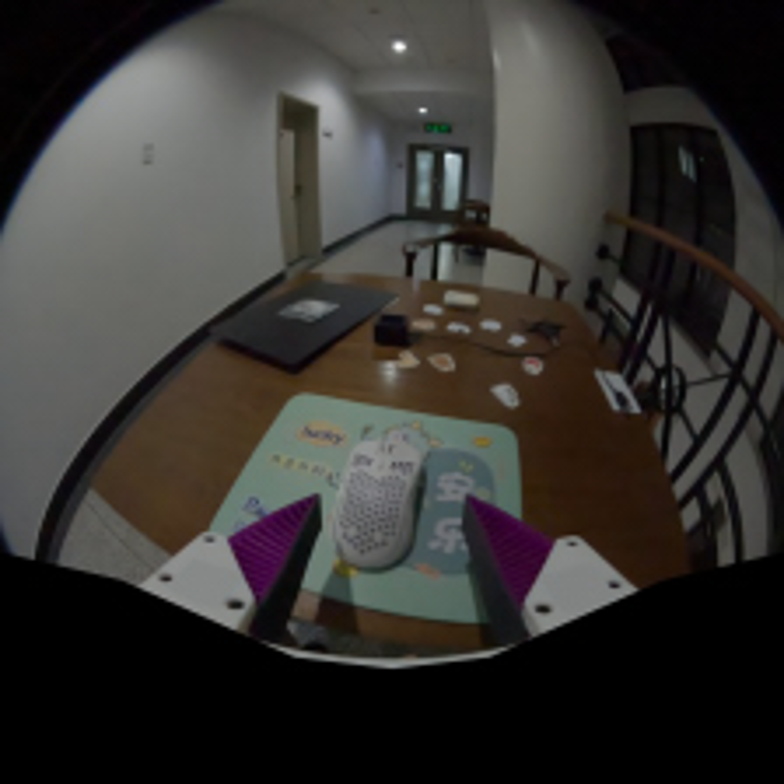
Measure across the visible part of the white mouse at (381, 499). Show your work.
Physical size ≈ 5.9 cm
Endpoints: (337, 494), (413, 504)
Size in pixels = √((413 − 337)² + (504 − 494)²) = 77 px
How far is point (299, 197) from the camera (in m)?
3.099
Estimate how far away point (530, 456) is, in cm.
29.6
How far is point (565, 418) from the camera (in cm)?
34.3
